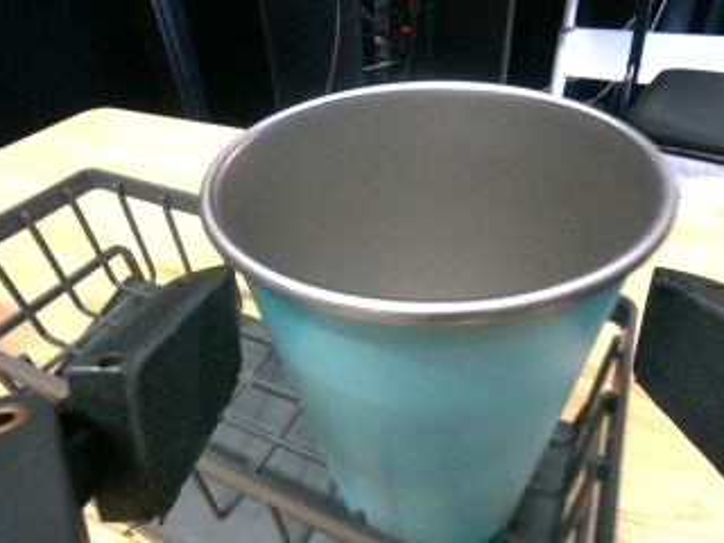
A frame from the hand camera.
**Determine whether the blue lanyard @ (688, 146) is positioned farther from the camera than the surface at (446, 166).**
I don't see a blue lanyard.

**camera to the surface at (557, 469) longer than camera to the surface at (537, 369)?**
yes

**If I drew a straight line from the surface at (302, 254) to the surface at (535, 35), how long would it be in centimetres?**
about 191.6 centimetres

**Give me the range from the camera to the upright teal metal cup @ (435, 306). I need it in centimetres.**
about 6.2 centimetres

